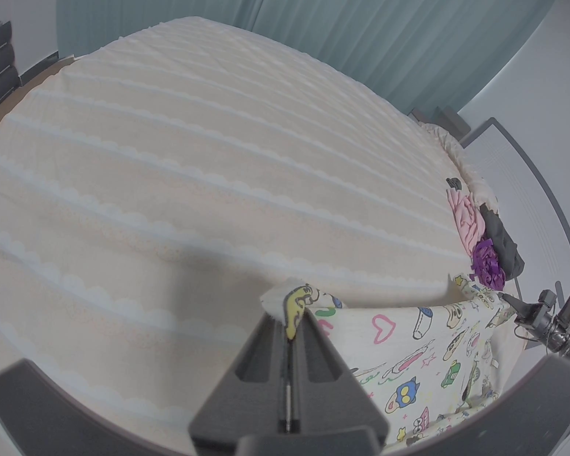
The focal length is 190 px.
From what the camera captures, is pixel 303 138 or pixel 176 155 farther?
pixel 303 138

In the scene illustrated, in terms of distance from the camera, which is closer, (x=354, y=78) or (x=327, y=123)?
(x=327, y=123)

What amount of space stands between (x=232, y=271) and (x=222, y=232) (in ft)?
0.134

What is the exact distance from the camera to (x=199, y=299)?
154 millimetres

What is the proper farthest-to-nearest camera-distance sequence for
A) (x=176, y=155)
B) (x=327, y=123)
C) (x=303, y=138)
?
(x=327, y=123) > (x=303, y=138) > (x=176, y=155)

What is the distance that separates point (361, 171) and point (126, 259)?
1.271 feet

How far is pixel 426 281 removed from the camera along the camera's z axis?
28.8 centimetres

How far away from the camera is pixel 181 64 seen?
0.296 m

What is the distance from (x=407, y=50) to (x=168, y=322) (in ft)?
5.240

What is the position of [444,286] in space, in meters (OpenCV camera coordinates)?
(0.317, 0.124, 0.307)

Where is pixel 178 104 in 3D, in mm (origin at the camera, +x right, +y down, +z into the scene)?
(-172, -194, 242)

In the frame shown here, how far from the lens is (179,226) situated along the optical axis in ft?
0.568

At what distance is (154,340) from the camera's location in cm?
12.4

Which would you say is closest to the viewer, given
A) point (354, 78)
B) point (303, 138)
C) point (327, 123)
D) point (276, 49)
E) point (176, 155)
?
point (176, 155)

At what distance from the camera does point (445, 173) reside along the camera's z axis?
672 mm

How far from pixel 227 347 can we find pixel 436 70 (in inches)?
68.94

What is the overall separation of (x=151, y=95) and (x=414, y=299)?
21.22 inches

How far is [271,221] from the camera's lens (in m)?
0.219

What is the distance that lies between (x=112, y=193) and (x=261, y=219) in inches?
6.52

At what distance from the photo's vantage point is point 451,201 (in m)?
0.529

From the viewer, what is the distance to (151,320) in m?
0.130

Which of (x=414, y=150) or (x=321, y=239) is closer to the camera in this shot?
(x=321, y=239)

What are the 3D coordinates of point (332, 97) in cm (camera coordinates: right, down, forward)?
(14.4, -39.4, 49.3)
